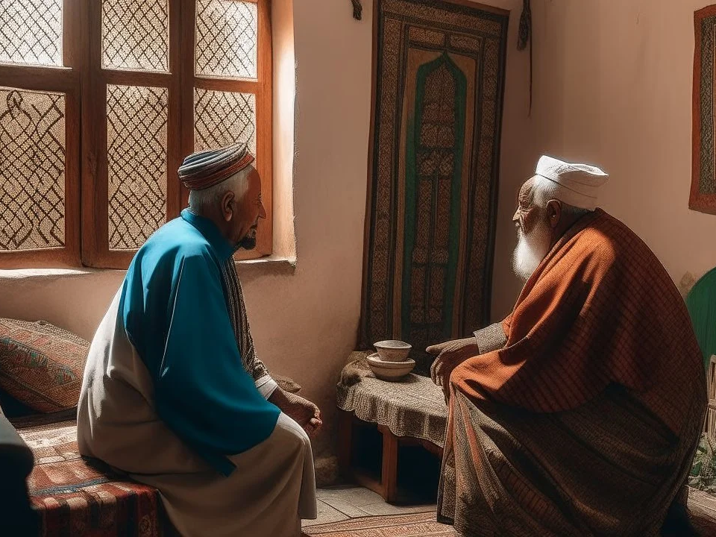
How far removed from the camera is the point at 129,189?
13.5 ft

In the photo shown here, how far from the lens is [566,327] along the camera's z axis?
9.68 feet

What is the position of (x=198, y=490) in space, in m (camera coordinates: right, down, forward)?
(-0.44, 0.62, 2.36)

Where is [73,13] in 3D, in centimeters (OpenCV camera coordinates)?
(-131, -117, 390)

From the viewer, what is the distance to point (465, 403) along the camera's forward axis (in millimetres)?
3042

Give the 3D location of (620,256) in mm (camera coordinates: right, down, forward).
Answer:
(909, -43, 2924)

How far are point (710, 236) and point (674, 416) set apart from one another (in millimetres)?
1520

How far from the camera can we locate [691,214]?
13.7 feet

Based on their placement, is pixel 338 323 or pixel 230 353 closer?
pixel 230 353

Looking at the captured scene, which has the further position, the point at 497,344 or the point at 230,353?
the point at 497,344

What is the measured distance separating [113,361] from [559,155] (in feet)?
10.8

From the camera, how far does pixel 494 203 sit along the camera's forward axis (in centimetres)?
513

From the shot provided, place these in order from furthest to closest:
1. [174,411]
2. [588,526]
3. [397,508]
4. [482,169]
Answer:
[482,169] > [397,508] > [588,526] > [174,411]

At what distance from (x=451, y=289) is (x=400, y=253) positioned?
44cm

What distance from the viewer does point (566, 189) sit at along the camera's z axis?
3130 mm

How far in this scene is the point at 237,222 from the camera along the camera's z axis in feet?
8.85

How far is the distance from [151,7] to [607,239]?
97.7 inches

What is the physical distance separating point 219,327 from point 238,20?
2.48 meters

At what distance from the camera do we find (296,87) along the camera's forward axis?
4300mm

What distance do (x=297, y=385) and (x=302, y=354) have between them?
0.51 metres

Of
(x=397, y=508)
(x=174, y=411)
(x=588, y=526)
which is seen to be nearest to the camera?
(x=174, y=411)

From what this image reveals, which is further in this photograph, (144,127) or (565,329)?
(144,127)

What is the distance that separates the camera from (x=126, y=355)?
2398 millimetres
